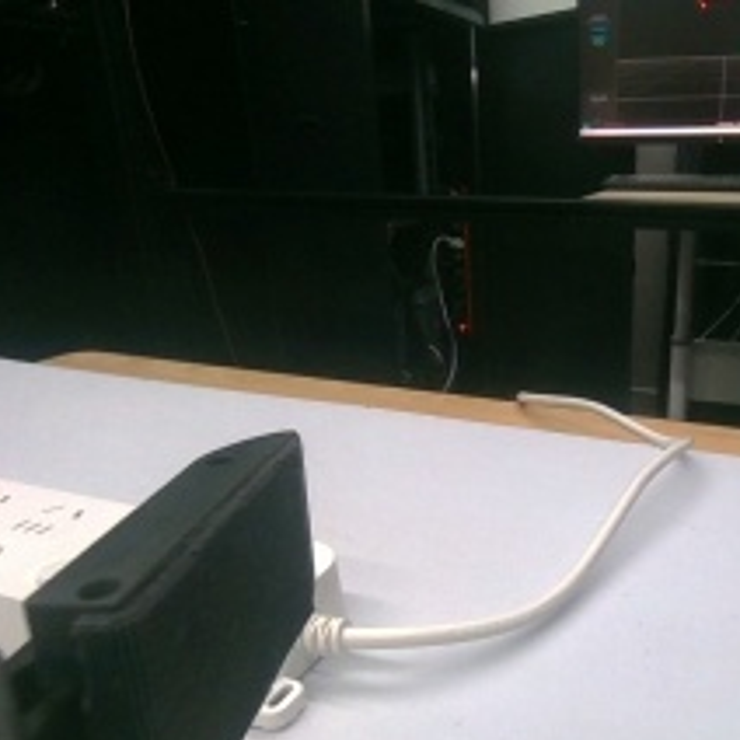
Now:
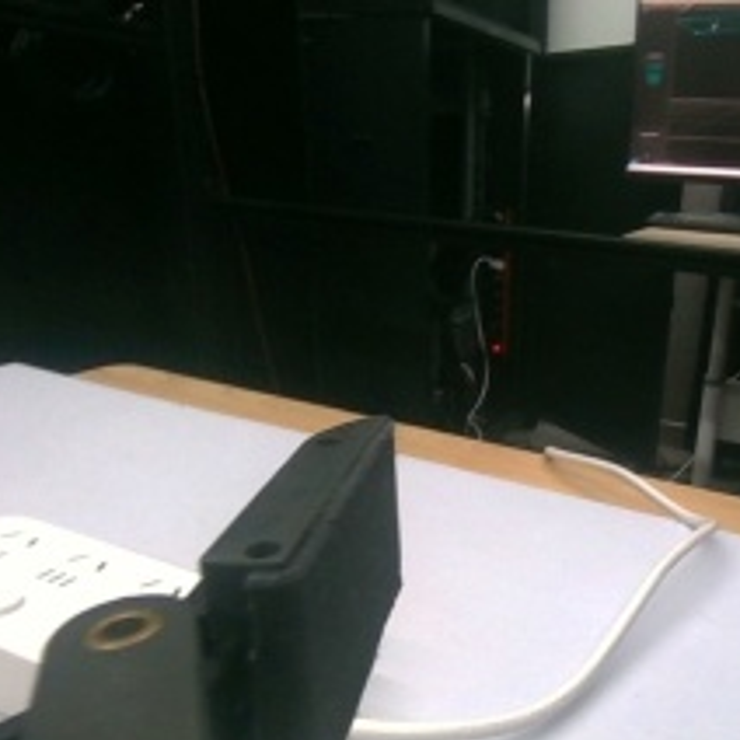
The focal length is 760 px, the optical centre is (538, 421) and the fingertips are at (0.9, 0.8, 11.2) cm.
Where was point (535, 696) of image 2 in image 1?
[523, 601]
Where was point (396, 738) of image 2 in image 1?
[389, 643]
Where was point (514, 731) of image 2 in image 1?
[505, 632]
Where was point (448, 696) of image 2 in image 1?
[436, 607]
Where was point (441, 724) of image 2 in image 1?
[433, 627]
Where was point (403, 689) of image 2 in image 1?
[390, 605]
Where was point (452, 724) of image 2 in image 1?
[443, 627]
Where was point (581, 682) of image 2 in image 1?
[566, 587]
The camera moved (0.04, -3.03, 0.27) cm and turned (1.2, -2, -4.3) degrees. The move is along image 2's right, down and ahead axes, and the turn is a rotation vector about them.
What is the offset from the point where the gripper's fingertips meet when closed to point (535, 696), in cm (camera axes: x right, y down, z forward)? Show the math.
Same point in image 1: (523, 601)
Lens distortion: small
Without the rotation = (523, 601) rotated by (-1.2, 2, 4.3) degrees = (535, 617)
Disparity in y = 617 - 696 = -79 px
Pixels from centre = 617 - 421 = 196 px
Depth = (focal length · move down - pixels from centre · move ahead) / disparity = (760 · (-3.03) - 196 · 0.27) / (-79) = (-2302.8 - 52.92) / (-79) = -2355.72 / (-79) = 29.8 cm
Right of the camera = (x - centre x) · depth / focal length = (535 - 538) · 29.8 / 760 = -0.1 cm
Down from the camera = (y - centre y) · depth / focal length = (696 - 421) · 29.8 / 760 = 10.8 cm
Offset = (right, down, depth) - fingertips = (-0.1, 10.8, 29.8) - (0.9, 0.8, 11.2) = (-1.0, 10.0, 18.6) cm
Between the fingers? no
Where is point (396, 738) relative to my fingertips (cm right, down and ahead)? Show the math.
Same point in image 1: (389, 643)
Lens distortion: small
Without the rotation = (389, 643) rotated by (-1.2, 2, 4.3) degrees = (399, 648)
Disparity in y = 648 - 738 = -90 px
Pixels from centre = 648 - 421 = 227 px
Depth = (focal length · move down - pixels from centre · move ahead) / disparity = (760 · (-3.03) - 227 · 0.27) / (-90) = (-2302.8 - 61.29) / (-90) = -2364.09 / (-90) = 26.3 cm
Right of the camera = (x - centre x) · depth / focal length = (396 - 538) · 26.3 / 760 = -4.9 cm
Down from the camera = (y - centre y) · depth / focal length = (738 - 421) · 26.3 / 760 = 11.0 cm
Offset = (right, down, depth) - fingertips = (-4.9, 11.0, 26.3) - (0.9, 0.8, 11.2) = (-5.8, 10.2, 15.1) cm
Between the fingers? no
